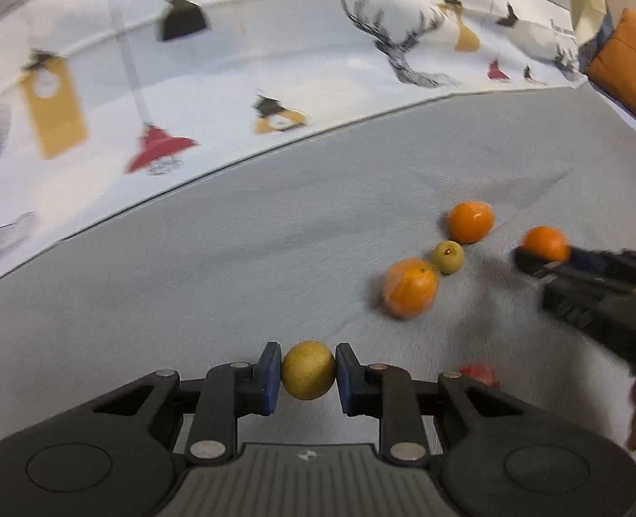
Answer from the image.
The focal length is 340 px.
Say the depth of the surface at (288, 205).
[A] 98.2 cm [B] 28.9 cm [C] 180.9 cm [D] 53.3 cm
B
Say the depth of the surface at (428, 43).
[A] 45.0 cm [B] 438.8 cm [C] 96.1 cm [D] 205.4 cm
A
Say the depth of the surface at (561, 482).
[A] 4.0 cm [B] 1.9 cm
A
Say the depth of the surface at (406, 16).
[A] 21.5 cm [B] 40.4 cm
B
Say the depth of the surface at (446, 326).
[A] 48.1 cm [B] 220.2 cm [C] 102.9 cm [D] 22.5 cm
D
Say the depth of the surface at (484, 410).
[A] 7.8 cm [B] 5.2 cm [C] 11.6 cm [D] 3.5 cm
A
